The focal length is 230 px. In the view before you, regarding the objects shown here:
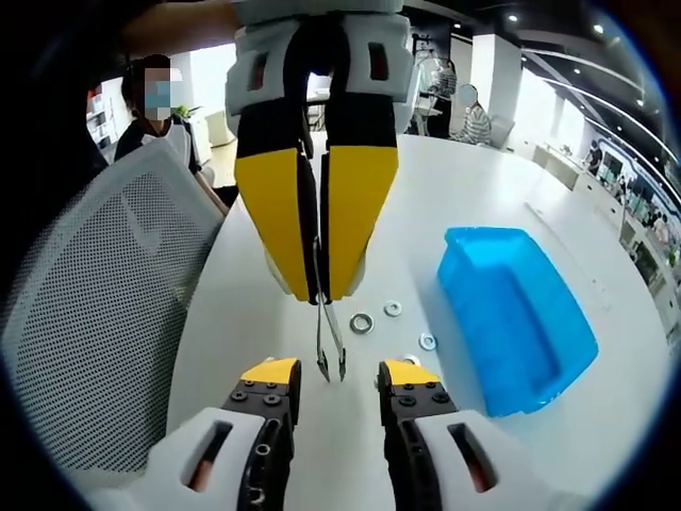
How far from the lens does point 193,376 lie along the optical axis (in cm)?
13.3

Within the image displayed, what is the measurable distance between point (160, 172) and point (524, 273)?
1.458ft

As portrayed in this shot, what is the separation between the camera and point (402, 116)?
6.3 centimetres

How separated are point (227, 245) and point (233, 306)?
0.305 feet

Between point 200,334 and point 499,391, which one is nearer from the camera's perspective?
point 499,391

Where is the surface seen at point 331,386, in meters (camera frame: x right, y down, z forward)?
(-0.008, 0.089, 0.140)

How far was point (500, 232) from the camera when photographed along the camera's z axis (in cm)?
19.0

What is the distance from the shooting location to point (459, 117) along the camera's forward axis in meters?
1.635

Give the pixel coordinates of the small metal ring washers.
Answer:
[361,320]

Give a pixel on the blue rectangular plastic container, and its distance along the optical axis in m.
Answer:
(527, 310), 0.175 m

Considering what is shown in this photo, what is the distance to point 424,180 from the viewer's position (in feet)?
1.253

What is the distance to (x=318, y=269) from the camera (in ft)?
0.225

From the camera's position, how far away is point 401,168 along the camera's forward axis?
1.375ft

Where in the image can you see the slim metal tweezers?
(336, 332)

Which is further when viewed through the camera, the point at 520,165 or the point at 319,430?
the point at 520,165

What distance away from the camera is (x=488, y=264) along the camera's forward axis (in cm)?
21.6

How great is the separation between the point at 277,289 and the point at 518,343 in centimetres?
23.7

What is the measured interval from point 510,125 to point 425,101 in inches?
36.29

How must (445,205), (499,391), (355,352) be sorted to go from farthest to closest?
(445,205)
(355,352)
(499,391)

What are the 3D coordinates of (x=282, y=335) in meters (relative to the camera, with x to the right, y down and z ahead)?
(-0.048, 0.060, 0.168)
